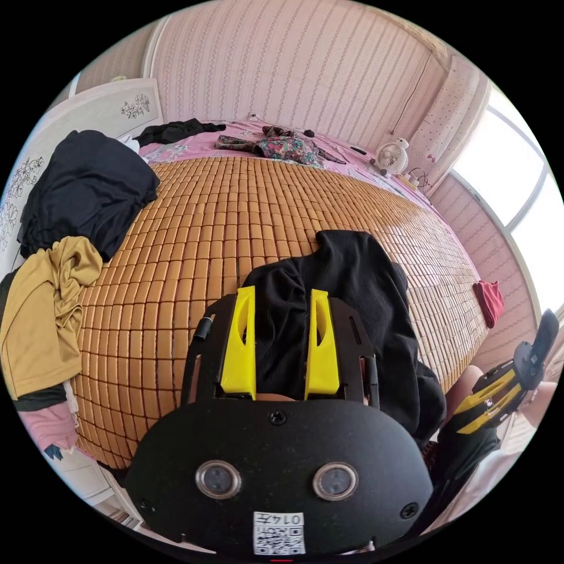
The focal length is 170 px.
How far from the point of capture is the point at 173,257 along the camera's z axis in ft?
0.794

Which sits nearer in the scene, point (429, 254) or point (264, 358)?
point (264, 358)

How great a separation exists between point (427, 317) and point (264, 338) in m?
0.381

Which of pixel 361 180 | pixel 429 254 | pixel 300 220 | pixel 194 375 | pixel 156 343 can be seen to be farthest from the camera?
pixel 361 180

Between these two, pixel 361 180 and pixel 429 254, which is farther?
pixel 361 180

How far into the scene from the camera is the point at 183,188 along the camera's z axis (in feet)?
1.095

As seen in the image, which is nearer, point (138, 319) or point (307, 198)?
point (138, 319)

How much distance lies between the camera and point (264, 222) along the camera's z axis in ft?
1.051

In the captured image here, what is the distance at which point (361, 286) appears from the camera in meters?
0.282

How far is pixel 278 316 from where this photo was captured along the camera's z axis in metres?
0.211

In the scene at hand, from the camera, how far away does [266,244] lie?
0.292 m

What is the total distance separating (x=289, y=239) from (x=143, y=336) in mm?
297

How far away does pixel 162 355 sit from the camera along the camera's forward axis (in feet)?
0.554

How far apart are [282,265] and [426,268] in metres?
0.470

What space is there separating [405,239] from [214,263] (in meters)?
0.564

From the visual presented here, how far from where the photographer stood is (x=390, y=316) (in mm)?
263

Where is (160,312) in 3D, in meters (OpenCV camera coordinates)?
(-0.174, 0.035, 0.192)

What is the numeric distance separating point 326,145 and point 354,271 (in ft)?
3.607

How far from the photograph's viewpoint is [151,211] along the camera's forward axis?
28.0cm

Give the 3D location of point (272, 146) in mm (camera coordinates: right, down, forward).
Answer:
(-44, -528, 485)

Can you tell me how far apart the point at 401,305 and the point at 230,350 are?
0.314 meters

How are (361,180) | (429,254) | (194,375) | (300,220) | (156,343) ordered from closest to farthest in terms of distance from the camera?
(194,375) < (156,343) < (300,220) < (429,254) < (361,180)

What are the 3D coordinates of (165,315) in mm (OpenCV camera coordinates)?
(-165, 38, 193)
